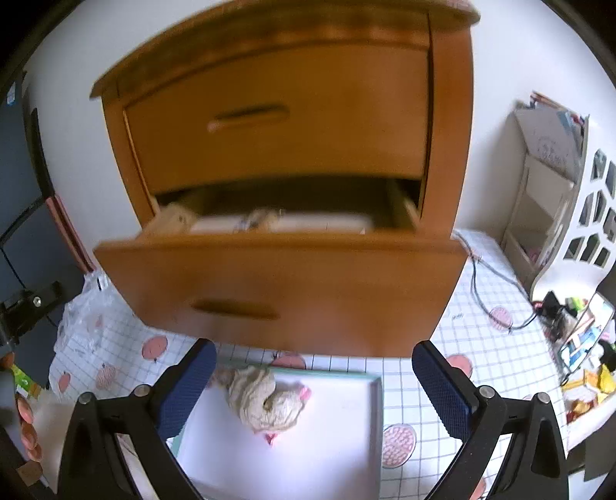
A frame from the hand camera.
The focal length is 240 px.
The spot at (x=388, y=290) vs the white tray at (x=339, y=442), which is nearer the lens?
the spot at (x=388, y=290)
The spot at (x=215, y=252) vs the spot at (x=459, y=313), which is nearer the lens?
the spot at (x=215, y=252)
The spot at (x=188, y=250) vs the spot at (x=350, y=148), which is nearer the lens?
the spot at (x=188, y=250)
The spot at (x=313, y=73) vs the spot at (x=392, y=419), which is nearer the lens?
the spot at (x=313, y=73)
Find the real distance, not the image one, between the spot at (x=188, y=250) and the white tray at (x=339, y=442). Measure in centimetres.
approximately 31.1cm
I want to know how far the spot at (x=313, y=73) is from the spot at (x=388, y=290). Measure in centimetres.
approximately 21.8cm
